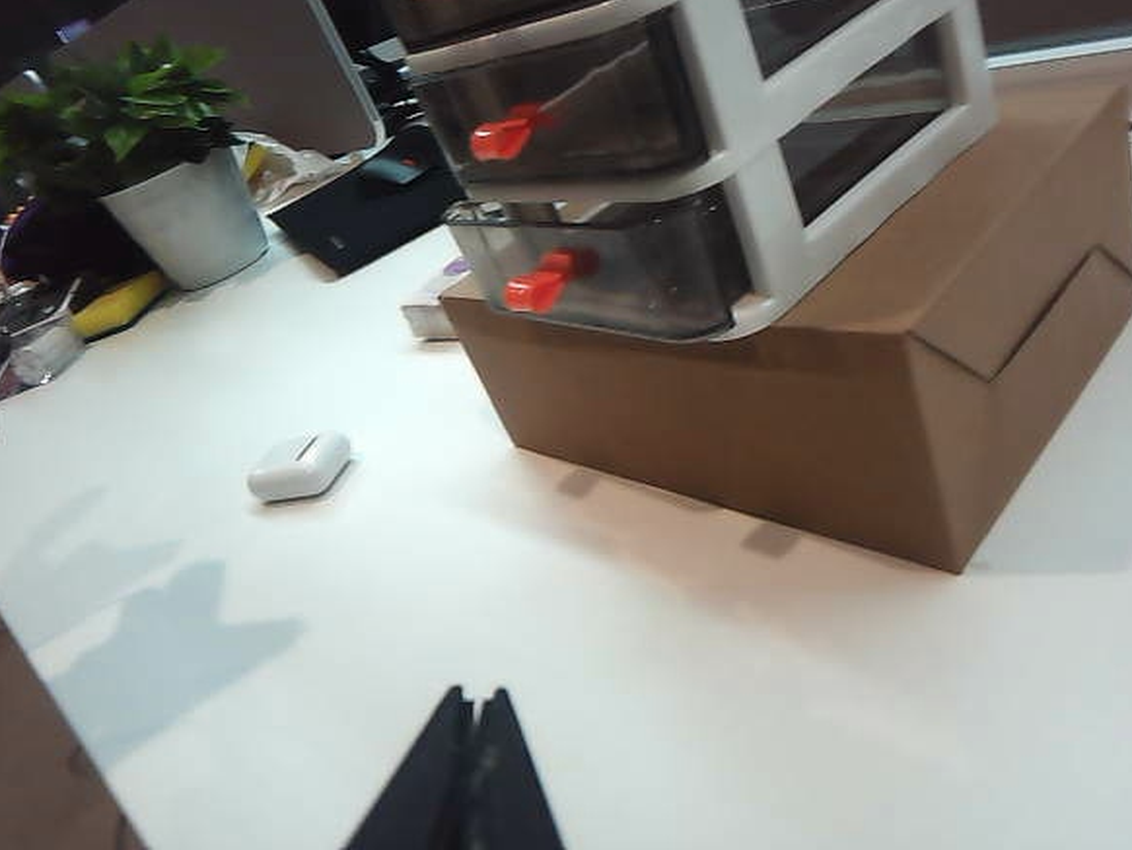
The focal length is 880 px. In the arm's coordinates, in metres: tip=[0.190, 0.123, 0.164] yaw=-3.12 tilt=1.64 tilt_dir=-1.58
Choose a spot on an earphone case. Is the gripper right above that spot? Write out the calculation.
Earphone case: at (302, 467)
Going straight down, the gripper lands: below the picture
Offset right in the picture ~ -0.198 m
Offset up in the picture ~ 0.344 m
Picture right, in the arm's axes = (cos(yaw), sin(yaw)) = (cos(-3.12), sin(-3.12)) = (-1.000, -0.022)
Picture up, in the arm's axes = (-sin(yaw), cos(yaw)) = (0.022, -1.000)
Move = offset right * picture right + offset up * picture up = -0.198 * (-1.000, -0.022) + 0.344 * (0.022, -1.000) = (0.206, -0.340) m
New position = tip + move = (0.190, 0.123) + (0.206, -0.340) = (0.396, -0.217) m
Distance to move = sqrt(0.206**2 + (-0.340)**2) = 0.398 m
Lined up (within 0.02 m)? 0.398 >= 0.02, so no
